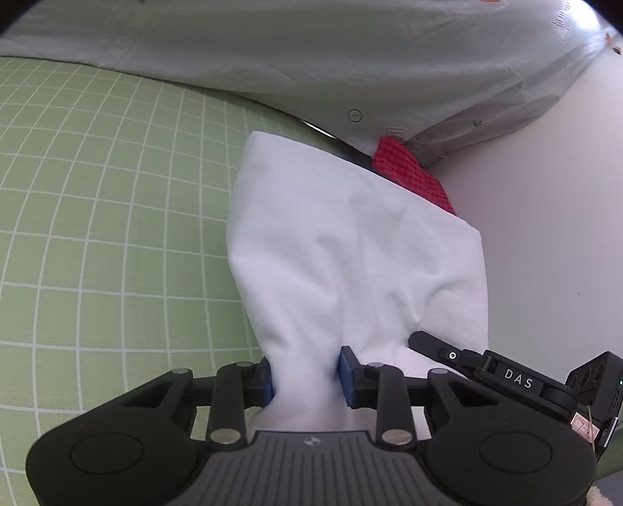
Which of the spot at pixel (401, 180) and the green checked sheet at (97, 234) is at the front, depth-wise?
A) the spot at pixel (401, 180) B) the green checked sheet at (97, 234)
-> B)
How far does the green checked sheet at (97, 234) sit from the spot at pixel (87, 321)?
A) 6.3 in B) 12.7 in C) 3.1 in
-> C)
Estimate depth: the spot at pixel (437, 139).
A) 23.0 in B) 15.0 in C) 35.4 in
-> A)
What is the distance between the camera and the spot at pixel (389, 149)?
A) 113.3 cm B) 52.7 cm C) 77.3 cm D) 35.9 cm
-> B)
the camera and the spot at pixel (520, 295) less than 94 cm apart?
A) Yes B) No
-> A)
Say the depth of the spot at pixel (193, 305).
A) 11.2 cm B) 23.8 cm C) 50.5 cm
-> B)
